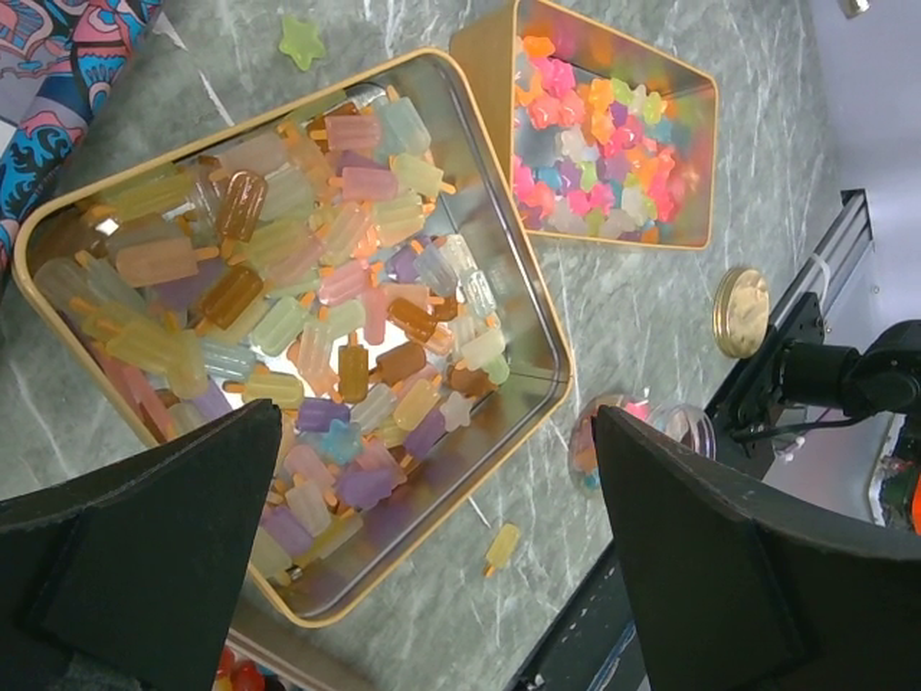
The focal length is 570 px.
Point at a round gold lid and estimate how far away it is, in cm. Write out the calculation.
Pixel: (740, 308)
Edge pixels: (741, 267), (741, 359)
Size in the image = 359 - 267 = 92 px
Real size ≈ 8.4 cm
Distance from the camera = focal length × real size / size in the image = 570 × 8.4 / 92 = 52.0 cm
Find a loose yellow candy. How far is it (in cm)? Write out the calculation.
Pixel: (502, 547)
Edge pixels: (487, 576), (514, 524)
Size in the image = √((514 - 487)² + (576 - 524)²) = 59 px
Real size ≈ 3.7 cm
Distance from the camera = focal length × real size / size in the image = 570 × 3.7 / 59 = 35.7 cm
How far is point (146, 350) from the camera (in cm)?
21.1
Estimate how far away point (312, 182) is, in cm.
24.6
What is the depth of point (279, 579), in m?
0.251
